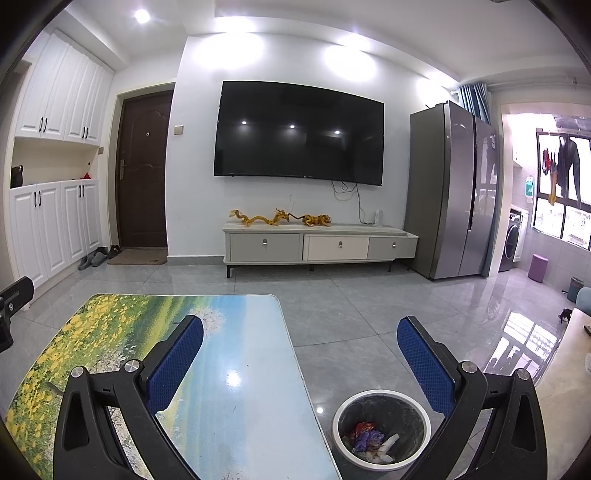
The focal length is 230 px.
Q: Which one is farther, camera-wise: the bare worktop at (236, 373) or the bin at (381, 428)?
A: the bin
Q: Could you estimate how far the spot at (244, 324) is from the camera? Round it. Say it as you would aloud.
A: forty-seven centimetres
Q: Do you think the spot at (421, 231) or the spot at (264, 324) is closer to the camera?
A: the spot at (264, 324)
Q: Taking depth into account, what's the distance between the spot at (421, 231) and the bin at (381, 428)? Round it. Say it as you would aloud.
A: one hundred ninety-eight centimetres
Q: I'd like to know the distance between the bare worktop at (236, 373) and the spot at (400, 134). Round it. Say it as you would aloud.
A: two hundred fifty-four centimetres
